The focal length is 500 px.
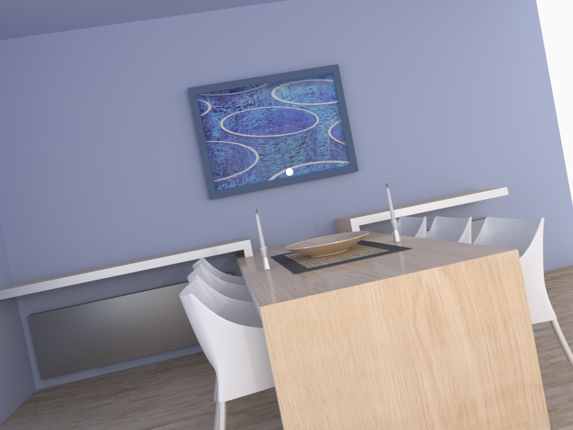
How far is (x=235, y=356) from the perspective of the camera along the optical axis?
1892mm

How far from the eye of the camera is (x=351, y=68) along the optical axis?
13.8ft

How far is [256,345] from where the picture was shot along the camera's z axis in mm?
1904

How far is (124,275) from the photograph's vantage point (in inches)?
155

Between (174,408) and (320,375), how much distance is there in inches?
58.1

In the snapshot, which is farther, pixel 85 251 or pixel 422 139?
pixel 422 139

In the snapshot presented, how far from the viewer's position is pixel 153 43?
156 inches

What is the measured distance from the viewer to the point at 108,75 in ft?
12.9

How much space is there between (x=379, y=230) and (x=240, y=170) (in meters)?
1.29

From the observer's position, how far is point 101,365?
3.84m

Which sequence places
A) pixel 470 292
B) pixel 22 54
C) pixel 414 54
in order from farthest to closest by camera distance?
1. pixel 414 54
2. pixel 22 54
3. pixel 470 292

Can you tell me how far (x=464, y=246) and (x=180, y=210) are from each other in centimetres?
245

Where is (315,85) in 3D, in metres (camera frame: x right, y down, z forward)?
(0.24, -1.06, 4.09)

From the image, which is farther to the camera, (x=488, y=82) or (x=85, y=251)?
(x=488, y=82)

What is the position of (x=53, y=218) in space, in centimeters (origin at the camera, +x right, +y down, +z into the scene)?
(-182, 2, 387)

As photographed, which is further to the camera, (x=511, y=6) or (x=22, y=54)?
(x=511, y=6)

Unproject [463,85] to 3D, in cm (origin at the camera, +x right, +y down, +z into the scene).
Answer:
(154, -113, 434)

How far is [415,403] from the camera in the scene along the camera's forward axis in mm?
1830

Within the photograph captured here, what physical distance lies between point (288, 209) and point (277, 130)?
653 mm

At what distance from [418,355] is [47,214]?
3.15m

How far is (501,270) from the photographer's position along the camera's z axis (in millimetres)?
1878

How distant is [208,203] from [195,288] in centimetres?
184

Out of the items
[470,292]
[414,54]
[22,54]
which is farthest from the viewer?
[414,54]
